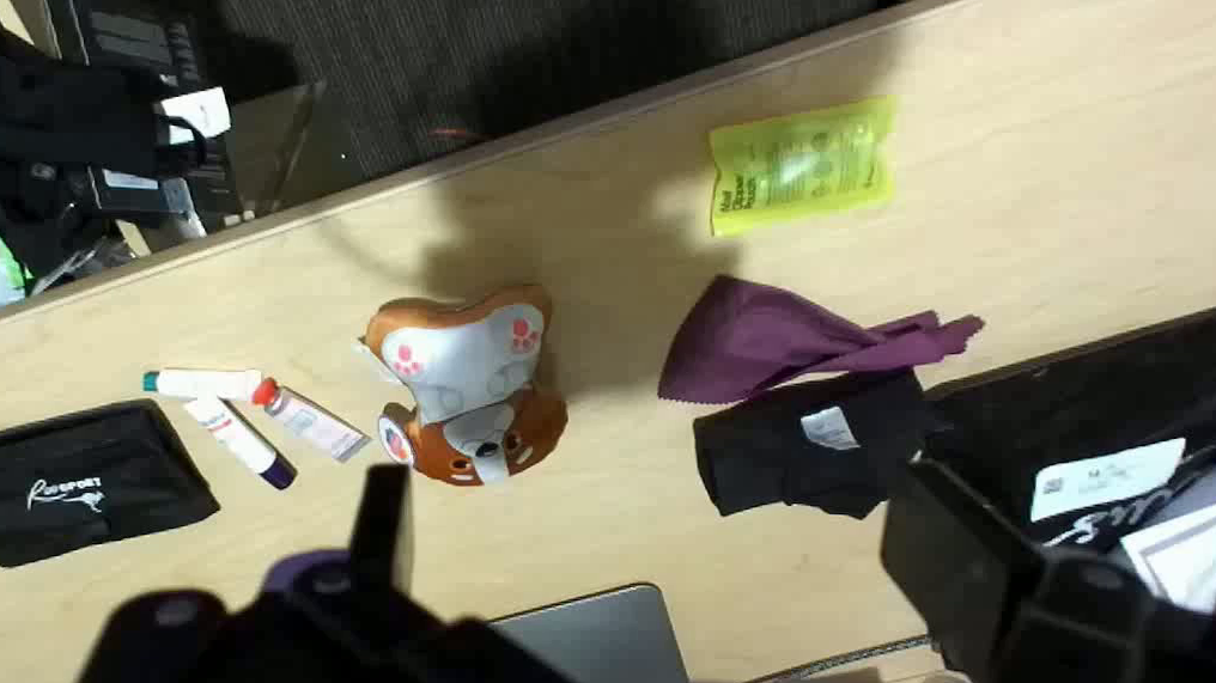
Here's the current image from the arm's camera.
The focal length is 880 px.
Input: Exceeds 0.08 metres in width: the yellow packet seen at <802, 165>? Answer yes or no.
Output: No
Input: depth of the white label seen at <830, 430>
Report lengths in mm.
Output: ~529 millimetres
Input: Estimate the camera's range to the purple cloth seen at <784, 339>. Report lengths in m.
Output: ~0.525 metres
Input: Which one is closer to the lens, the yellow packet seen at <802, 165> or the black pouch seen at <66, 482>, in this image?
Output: The yellow packet
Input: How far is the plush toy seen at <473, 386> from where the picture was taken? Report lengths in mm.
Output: ~486 millimetres
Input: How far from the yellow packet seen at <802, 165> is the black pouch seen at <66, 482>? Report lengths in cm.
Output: ~48.6 centimetres
